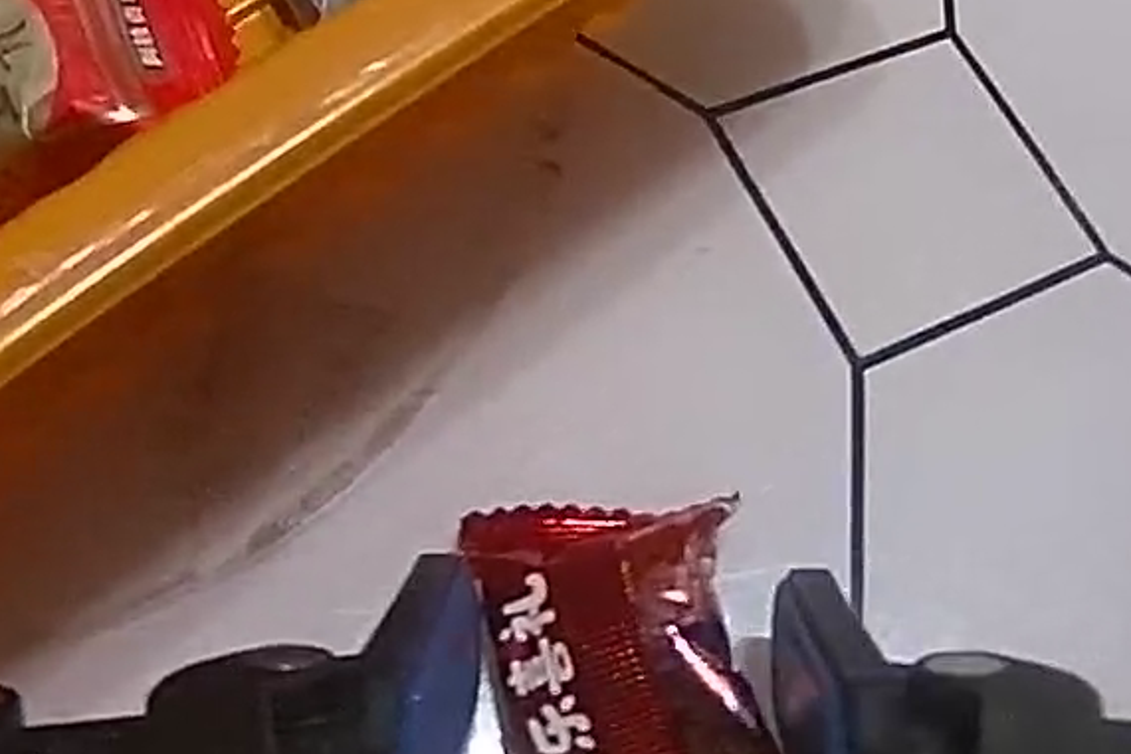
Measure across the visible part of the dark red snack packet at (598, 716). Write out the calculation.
Physical span ≈ 2.5 cm
Endpoints: (504, 739), (741, 682)
Span in the image = √((741 − 504)² + (739 − 682)²) = 244 px
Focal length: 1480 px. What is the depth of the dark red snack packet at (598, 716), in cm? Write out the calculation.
Depth = focal length × physical span ÷ span in the image = 1480 × 2.5 ÷ 244 = 15.2 cm
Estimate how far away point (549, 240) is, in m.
0.205
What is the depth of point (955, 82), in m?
0.227
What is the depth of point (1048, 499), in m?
0.193
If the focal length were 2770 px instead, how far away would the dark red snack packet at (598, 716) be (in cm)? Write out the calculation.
Depth = focal length × physical span ÷ span in the image = 2770 × 2.5 ÷ 244 = 28.4 cm
